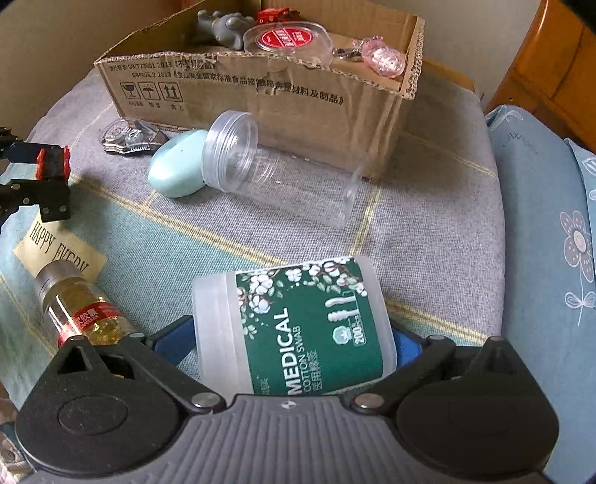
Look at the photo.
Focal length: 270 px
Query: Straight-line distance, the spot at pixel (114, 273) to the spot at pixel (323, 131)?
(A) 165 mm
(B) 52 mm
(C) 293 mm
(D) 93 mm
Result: (A) 165 mm
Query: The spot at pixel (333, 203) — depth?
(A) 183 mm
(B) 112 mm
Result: (A) 183 mm
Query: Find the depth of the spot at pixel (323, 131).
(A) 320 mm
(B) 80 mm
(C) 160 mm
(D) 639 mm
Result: (C) 160 mm
